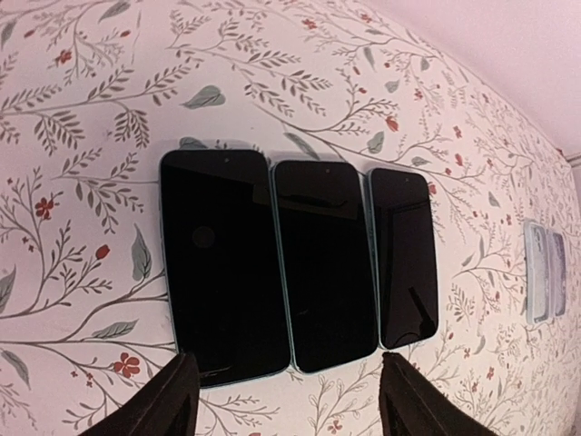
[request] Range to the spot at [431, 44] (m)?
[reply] 0.357 meters
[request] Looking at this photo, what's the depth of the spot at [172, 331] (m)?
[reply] 0.161 meters
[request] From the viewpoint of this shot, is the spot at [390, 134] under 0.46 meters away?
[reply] Yes
